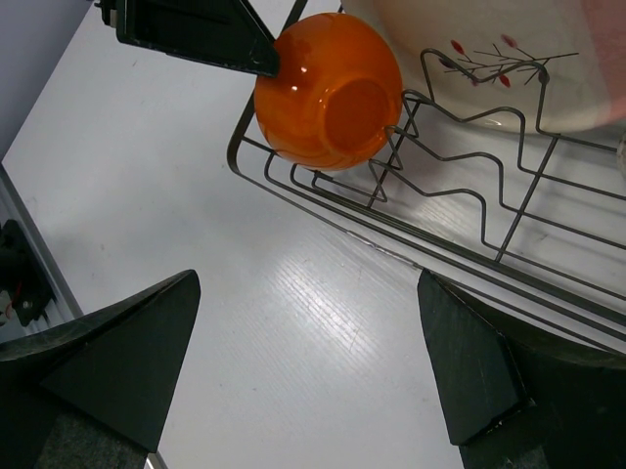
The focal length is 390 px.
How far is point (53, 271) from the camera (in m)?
0.566
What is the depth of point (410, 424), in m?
0.298
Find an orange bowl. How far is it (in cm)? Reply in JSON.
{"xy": [327, 107], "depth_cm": 24.7}
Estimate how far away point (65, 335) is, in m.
0.085
